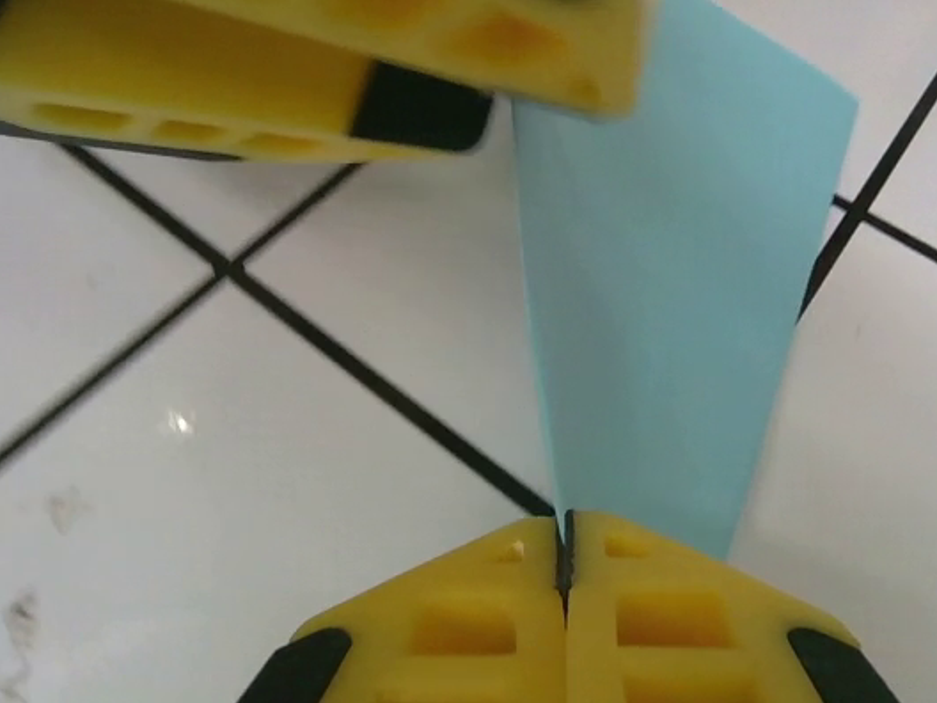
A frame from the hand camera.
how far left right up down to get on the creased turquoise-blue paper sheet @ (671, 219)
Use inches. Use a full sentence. For a straight-on approach to the creased turquoise-blue paper sheet, shift the end effector 1.0 inches to the right and 0.7 inches up.
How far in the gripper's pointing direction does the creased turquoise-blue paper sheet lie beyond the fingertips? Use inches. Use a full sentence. The approach depth from the fingertips to the creased turquoise-blue paper sheet is about 3.3 inches.
